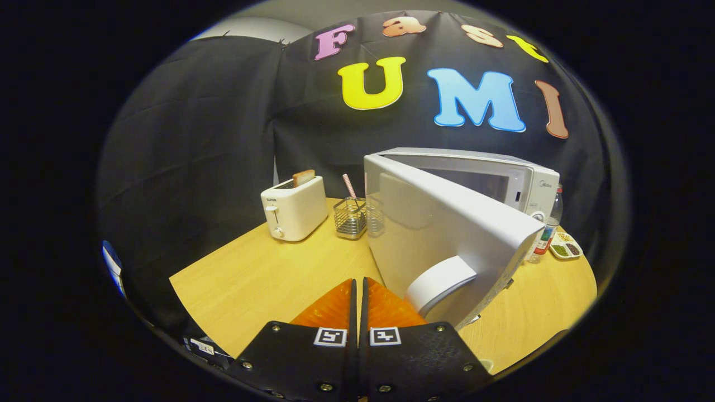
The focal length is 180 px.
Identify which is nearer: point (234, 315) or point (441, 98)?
point (234, 315)

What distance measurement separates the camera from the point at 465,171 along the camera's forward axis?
29.0 cm

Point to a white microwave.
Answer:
(522, 181)

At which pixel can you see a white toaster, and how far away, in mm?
[294,207], 441 mm

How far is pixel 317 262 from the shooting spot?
392 millimetres

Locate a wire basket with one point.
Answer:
[351,218]

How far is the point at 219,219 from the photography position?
0.667 meters

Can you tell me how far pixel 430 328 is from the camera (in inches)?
2.50

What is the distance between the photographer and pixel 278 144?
0.862 meters

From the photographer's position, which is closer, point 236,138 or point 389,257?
point 389,257

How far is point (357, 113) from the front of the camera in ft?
2.185

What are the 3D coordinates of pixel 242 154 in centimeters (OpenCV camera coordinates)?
(-58.6, -30.2, 71.6)

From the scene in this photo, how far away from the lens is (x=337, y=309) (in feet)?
0.309

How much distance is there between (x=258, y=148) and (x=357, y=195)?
1.925ft

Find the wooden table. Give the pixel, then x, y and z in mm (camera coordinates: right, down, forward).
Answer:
(262, 279), at (-220, 180, 332)

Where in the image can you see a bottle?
(549, 226)

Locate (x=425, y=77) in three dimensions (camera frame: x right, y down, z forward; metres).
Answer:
(0.242, -0.571, 0.490)

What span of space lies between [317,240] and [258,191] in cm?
59.0

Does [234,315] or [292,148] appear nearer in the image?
[234,315]

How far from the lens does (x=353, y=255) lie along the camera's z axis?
16.07 inches

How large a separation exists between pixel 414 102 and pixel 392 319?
0.732 metres

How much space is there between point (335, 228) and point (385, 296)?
446 millimetres
